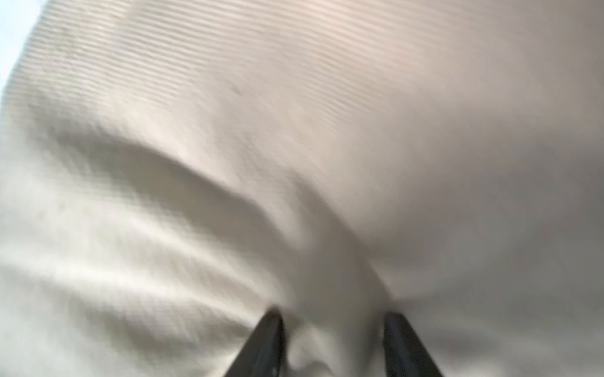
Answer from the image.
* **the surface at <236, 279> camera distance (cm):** 9.7
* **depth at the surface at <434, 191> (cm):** 8.5
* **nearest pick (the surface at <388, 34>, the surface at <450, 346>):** surface at <388, 34>
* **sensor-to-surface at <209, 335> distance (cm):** 10.6
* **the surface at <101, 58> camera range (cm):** 8.2
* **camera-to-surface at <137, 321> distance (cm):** 11.1
